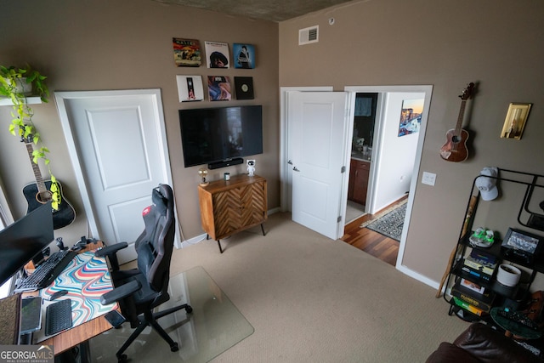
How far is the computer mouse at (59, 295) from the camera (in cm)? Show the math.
Edges: (49, 299), (68, 291)
Physical size ≈ 12.7 cm
Size in pixels = √((68 - 49)² + (299 - 291)²) = 21 px
Focal length ≈ 270 px
Distance = focal length · physical size / size in pixels = 270 · 12.7 / 21 = 163.3 cm
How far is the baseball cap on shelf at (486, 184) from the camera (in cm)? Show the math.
Edges: (486, 167), (486, 201)
Physical size ≈ 27.2 cm
Size in pixels = 201 - 167 = 34 px
Distance = focal length · physical size / size in pixels = 270 · 27.2 / 34 = 216.0 cm
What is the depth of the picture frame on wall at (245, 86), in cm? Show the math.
Edges: (244, 76), (244, 99)
Physical size ≈ 30.1 cm
Size in pixels = 99 - 76 = 23 px
Distance = focal length · physical size / size in pixels = 270 · 30.1 / 23 = 353.3 cm
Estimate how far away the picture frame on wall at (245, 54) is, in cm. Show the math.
Edges: (243, 43), (243, 68)
Physical size ≈ 31.4 cm
Size in pixels = 68 - 43 = 25 px
Distance = focal length · physical size / size in pixels = 270 · 31.4 / 25 = 339.1 cm
